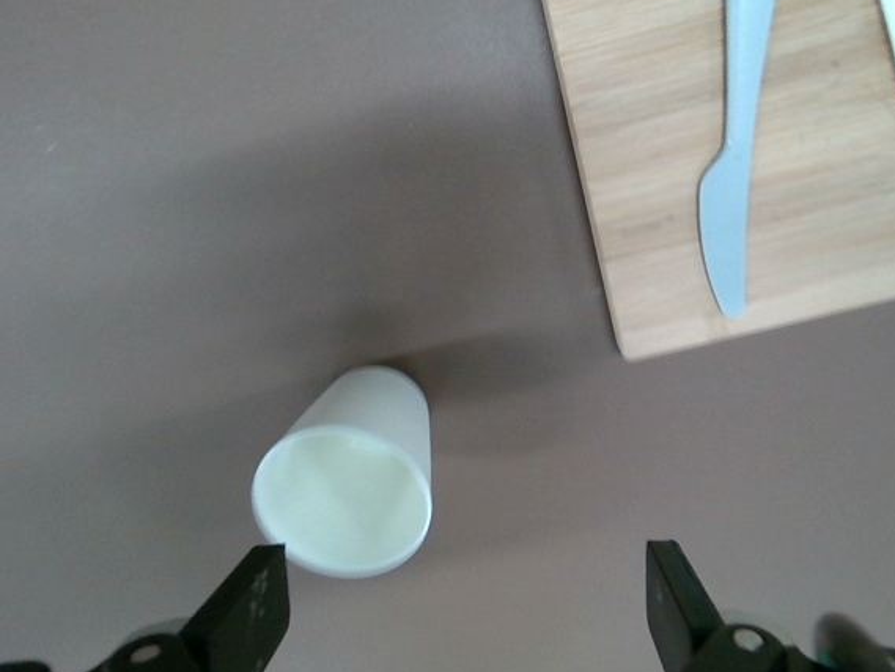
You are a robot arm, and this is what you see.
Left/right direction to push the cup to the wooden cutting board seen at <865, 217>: right.
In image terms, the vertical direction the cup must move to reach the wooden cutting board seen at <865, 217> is up.
